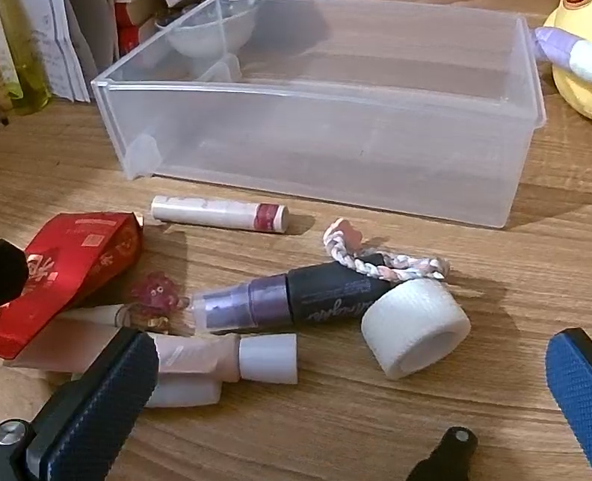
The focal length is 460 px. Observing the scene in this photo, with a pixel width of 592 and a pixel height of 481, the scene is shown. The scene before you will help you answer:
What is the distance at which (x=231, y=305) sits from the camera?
0.202m

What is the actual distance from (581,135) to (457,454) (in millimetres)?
257

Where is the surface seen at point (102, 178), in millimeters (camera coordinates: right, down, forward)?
(-143, -43, 318)

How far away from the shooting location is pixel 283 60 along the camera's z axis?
0.374 metres

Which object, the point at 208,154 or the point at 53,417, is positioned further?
the point at 208,154

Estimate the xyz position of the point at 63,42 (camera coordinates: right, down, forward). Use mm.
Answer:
(-221, -176, 360)

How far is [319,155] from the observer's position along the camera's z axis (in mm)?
242

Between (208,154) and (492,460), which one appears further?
(208,154)

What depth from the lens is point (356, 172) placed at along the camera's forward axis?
24.3cm

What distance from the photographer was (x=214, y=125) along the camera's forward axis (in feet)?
0.820

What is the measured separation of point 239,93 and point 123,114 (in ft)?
0.292

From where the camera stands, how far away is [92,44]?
37.8 centimetres

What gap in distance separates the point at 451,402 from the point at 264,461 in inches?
3.10

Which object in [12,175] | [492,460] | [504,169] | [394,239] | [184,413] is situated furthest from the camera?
[12,175]

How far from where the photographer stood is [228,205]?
0.257 metres

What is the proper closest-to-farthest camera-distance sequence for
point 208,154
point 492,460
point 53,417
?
point 53,417, point 492,460, point 208,154

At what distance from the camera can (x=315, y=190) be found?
0.263 metres

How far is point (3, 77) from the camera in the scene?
0.391 metres

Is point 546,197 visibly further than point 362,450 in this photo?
Yes

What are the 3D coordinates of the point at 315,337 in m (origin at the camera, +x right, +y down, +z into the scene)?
(0.008, 0.044, 0.205)

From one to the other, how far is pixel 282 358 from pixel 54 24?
370 mm

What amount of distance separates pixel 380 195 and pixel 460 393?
117mm

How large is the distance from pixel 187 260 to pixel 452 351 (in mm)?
146
